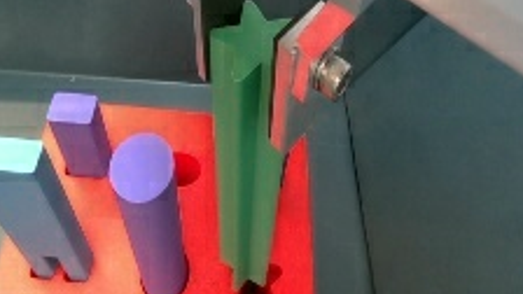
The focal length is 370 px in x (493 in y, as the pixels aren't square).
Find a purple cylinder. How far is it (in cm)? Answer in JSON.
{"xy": [141, 171], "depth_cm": 18.2}
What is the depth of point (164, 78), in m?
0.412
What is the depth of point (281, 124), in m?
0.127
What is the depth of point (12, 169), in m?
0.178
